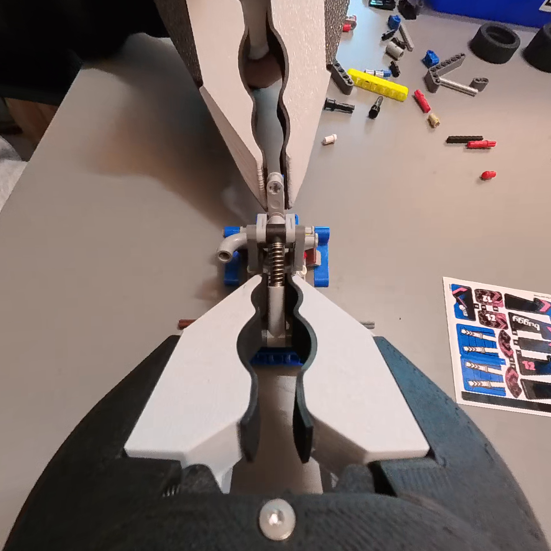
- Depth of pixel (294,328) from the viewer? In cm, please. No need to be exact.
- 10 cm.
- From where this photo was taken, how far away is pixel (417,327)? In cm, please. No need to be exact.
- 18 cm.
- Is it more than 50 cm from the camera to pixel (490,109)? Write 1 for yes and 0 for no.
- 0
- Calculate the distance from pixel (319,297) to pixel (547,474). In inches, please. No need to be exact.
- 6 in.
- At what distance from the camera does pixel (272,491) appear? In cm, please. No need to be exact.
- 13 cm.
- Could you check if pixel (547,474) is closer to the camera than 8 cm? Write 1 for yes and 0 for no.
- 0
